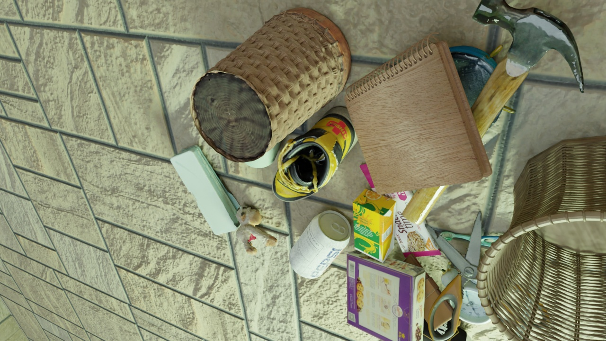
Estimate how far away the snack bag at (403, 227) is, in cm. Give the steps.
Endpoints: (362, 163), (408, 254)
Real span: about 17.1 cm
Span in pixels = sqrt((408 - 362)^2 + (254 - 163)^2) = 102 px
Focal length: about 430 px
Distance = focal length * real span / span in pixels = 430 * 17.1 / 102 = 72.1 cm
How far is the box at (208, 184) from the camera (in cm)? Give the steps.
Endpoints: (184, 149), (233, 231)
Real span: about 20.0 cm
Span in pixels = sqrt((233 - 184)^2 + (231 - 149)^2) = 96 px
Distance = focal length * real span / span in pixels = 430 * 20.0 / 96 = 89.6 cm
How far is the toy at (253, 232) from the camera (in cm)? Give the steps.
Endpoints: (242, 206), (266, 245)
Real span: about 9.6 cm
Span in pixels = sqrt((266 - 242)^2 + (245 - 206)^2) = 46 px
Distance = focal length * real span / span in pixels = 430 * 9.6 / 46 = 89.7 cm
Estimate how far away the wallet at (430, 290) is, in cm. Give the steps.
Endpoints: (405, 256), (449, 320)
Real span: about 13.6 cm
Span in pixels = sqrt((449 - 405)^2 + (320 - 256)^2) = 78 px
Distance = focal length * real span / span in pixels = 430 * 13.6 / 78 = 75.0 cm
